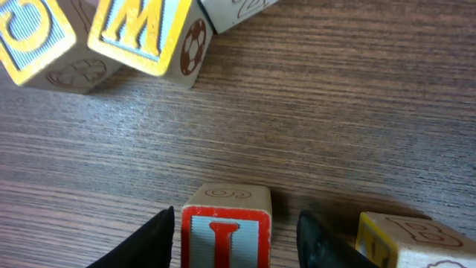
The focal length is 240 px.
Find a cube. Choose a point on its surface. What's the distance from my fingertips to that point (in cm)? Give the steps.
Where the fingertips would meet: at (235, 221), depth ≈ 9.5 cm
Cube: at (227, 218), depth ≈ 8.0 cm
Forward = object depth - fingertip depth = 8.0 - 9.5 = -1.5 cm
Right of the fingertips ≈ -0.3 cm
Down from the fingertips ≈ -0.7 cm
Total distance = sqrt(forward^2 + right^2 + down^2) = sqrt((-1.5)^2 + (-0.3)^2 + (-0.7)^2) = 1.7 cm
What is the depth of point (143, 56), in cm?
8.1
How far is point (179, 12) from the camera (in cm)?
7.6
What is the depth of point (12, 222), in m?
0.125
